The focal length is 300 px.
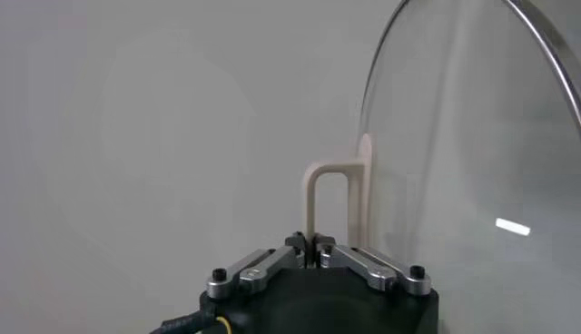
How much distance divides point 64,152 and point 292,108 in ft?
1.549

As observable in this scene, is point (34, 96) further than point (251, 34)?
Yes

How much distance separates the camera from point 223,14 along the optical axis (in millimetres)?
529

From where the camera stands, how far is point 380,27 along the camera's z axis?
51.1 cm

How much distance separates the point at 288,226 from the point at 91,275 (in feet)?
1.451

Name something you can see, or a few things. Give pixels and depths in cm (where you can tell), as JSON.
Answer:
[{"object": "glass pane", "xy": [473, 171]}, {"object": "handle", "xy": [334, 195], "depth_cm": 54.7}]

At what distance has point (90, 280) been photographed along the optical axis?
63.6 centimetres

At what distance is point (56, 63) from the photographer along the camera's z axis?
1.874 feet

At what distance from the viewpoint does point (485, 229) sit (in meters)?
0.331

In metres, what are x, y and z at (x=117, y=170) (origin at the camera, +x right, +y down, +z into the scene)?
(-0.351, 0.001, 0.591)

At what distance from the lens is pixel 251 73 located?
1.776ft

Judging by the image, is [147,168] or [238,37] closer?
[238,37]

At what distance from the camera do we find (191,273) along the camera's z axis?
61.4 cm

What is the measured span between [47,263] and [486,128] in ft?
2.790

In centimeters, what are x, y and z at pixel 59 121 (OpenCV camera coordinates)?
(-46.7, -9.7, 58.9)

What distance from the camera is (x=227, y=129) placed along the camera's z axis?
0.560m

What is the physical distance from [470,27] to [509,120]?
18.1 centimetres
